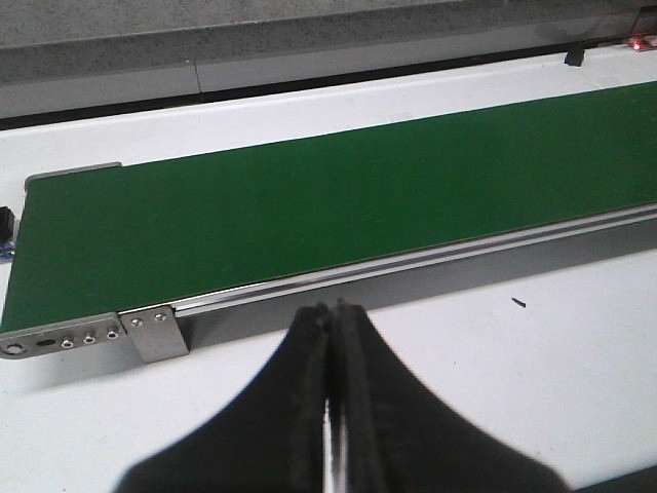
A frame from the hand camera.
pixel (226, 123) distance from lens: 58.3 centimeters.
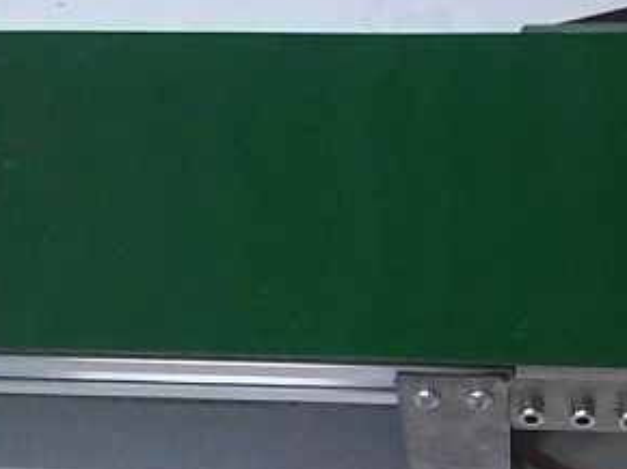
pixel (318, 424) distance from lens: 37.8 centimeters.
